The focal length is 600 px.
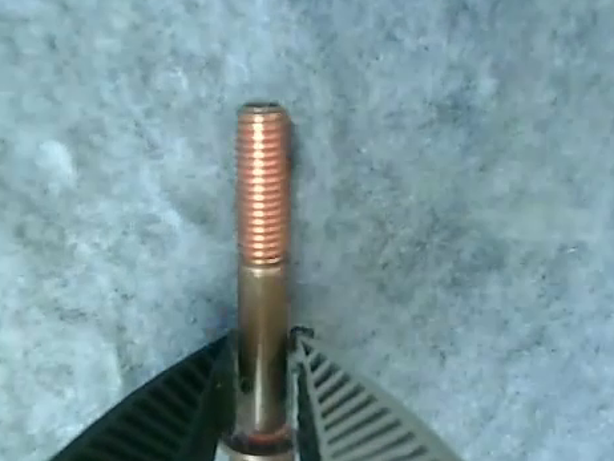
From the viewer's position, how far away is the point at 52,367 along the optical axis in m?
0.11

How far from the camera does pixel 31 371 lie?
0.364 feet

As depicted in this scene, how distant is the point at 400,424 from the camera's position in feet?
0.31

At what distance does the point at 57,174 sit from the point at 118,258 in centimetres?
1.9

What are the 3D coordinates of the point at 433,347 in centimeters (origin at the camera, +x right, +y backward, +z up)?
(3.1, -14.8, -2.9)

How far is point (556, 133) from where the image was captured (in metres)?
0.13

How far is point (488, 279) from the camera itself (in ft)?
0.48

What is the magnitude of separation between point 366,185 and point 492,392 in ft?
0.25

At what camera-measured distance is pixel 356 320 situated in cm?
13.6

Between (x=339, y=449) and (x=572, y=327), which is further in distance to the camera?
(x=572, y=327)

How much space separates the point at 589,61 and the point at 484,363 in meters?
0.08

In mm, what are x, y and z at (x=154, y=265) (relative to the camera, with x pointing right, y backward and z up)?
(-29, -111, -7)

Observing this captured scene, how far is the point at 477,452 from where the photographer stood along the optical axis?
0.566 feet

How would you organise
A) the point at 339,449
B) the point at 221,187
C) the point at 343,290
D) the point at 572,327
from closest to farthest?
the point at 339,449 < the point at 221,187 < the point at 343,290 < the point at 572,327

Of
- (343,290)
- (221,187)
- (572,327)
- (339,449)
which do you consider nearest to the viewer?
(339,449)

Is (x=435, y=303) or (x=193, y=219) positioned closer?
(x=193, y=219)

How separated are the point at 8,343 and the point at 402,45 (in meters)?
0.09

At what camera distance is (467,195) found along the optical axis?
5.22 inches

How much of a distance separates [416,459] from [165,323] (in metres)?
0.06

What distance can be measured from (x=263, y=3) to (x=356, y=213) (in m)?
0.04

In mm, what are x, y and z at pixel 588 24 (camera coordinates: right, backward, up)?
(56, -126, 41)

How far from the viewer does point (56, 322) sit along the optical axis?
4.29 inches

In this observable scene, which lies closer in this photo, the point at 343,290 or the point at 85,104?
the point at 85,104
